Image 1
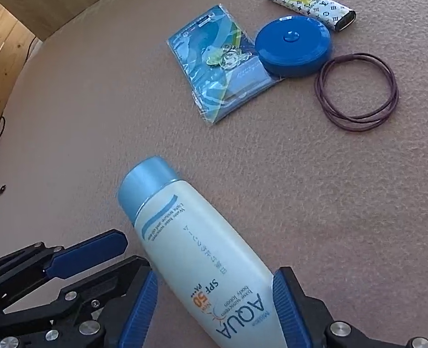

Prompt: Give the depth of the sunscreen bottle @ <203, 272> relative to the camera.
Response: That's 0.129 meters.

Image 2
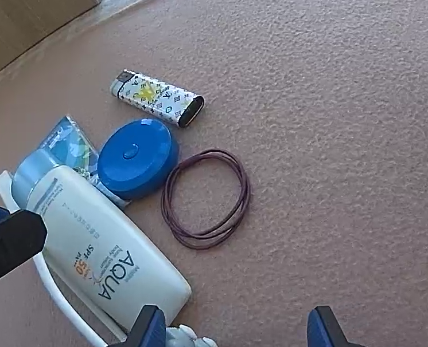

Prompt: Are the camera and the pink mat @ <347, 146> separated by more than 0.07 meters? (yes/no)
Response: yes

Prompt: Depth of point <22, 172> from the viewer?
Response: That's 0.207 meters.

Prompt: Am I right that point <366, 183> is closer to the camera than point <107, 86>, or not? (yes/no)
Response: yes

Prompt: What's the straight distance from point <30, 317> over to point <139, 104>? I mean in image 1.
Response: roughly 0.191 meters

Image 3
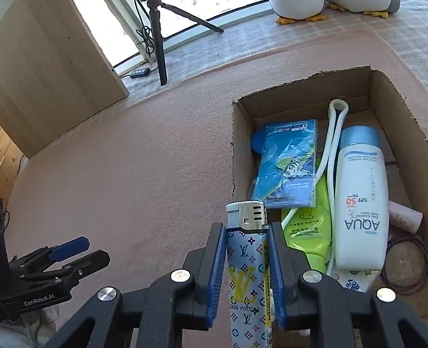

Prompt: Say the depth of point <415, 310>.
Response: 0.128 meters from the camera.

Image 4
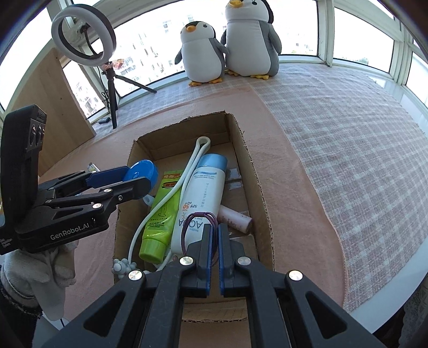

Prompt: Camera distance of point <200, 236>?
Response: The depth is 0.159 meters.

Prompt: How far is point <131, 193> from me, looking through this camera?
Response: Roughly 0.138 meters.

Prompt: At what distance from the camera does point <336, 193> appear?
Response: Point <336, 193> sits about 0.200 meters away.

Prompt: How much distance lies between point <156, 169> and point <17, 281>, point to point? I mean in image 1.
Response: About 0.121 meters, straight-line.

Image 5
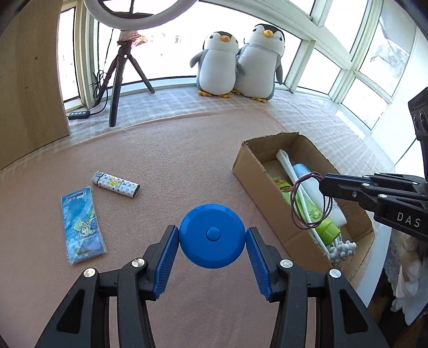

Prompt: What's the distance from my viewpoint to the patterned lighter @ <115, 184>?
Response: About 0.223 meters.

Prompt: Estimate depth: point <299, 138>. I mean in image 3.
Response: Roughly 0.233 meters from the viewpoint.

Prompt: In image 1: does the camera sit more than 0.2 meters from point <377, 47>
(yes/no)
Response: no

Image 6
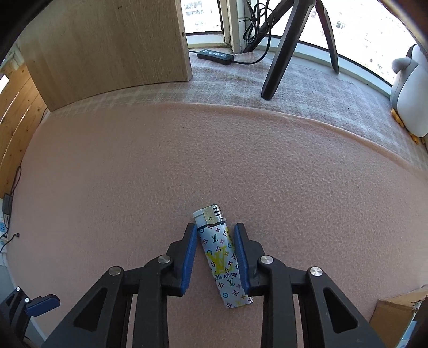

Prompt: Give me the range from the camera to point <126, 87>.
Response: About 0.224 meters from the camera.

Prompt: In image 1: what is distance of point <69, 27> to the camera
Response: Depth: 0.481 meters.

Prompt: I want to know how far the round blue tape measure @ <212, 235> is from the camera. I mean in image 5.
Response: About 0.114 meters.

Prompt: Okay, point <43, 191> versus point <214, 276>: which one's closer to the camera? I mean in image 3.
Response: The closer one is point <214, 276>.

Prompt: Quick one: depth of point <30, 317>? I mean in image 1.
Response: Its depth is about 0.104 meters.

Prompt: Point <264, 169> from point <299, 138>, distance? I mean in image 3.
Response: About 0.050 meters.

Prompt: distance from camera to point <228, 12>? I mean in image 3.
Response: Point <228, 12> sits about 0.511 meters away.

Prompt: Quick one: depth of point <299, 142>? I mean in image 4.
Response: Roughly 0.261 meters from the viewpoint.

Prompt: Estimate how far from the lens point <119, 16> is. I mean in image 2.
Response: The camera is 0.319 meters from point <119, 16>.

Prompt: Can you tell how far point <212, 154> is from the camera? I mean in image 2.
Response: Looks like 0.189 meters.

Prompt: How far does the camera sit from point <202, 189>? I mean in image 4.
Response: Approximately 0.192 meters.

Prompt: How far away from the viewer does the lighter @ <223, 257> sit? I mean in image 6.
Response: Looks like 0.107 meters.

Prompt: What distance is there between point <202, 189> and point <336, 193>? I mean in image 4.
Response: Approximately 0.197 meters.

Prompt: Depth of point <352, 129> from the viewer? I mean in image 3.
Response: It's roughly 0.208 meters from the lens.

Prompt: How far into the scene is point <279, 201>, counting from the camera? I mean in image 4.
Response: Roughly 0.214 meters.

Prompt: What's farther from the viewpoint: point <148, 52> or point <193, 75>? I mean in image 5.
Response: Point <193, 75>, I'd say.

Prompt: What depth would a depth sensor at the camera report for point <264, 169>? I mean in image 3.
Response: Depth: 0.230 meters.

